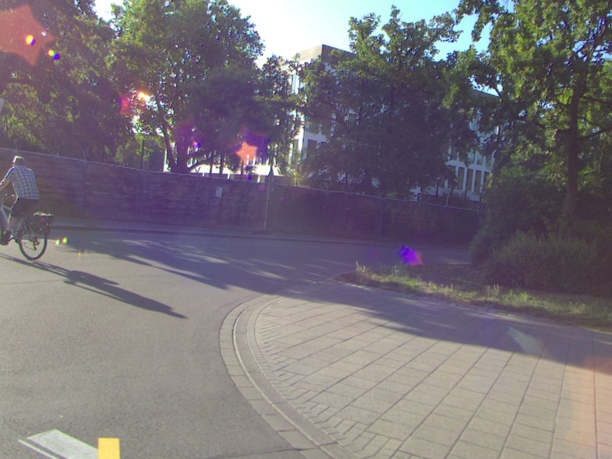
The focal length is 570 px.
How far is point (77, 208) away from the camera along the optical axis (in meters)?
22.3

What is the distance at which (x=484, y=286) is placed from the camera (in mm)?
13864

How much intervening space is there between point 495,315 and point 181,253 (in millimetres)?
8130

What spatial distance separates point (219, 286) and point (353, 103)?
75.8 ft

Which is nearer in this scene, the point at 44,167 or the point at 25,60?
the point at 25,60

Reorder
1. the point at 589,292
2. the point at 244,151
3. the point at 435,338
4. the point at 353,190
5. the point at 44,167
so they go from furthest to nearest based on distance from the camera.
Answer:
the point at 353,190 > the point at 244,151 > the point at 44,167 > the point at 589,292 > the point at 435,338

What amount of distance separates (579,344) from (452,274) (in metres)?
8.74

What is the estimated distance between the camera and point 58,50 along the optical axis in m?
23.2

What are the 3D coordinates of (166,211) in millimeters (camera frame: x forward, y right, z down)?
(24503, -5951, -748)

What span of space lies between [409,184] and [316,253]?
1633cm

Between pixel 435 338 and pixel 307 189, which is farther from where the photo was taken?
pixel 307 189

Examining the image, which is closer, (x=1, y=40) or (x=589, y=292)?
(x=589, y=292)

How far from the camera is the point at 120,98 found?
2073 inches

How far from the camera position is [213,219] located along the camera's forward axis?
2589cm

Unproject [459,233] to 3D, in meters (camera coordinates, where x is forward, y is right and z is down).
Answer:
(35.27, 9.40, 0.20)

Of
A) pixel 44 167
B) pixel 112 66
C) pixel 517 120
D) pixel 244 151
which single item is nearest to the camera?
pixel 517 120

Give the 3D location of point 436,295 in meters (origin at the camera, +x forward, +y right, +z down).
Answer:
(12.36, 2.79, 1.35)

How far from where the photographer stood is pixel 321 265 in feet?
54.5

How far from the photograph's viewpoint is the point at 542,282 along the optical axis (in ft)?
45.6

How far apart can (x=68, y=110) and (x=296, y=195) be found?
11295 mm

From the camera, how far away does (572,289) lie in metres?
13.9

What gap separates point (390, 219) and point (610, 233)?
17960 mm

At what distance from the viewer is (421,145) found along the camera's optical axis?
32327mm
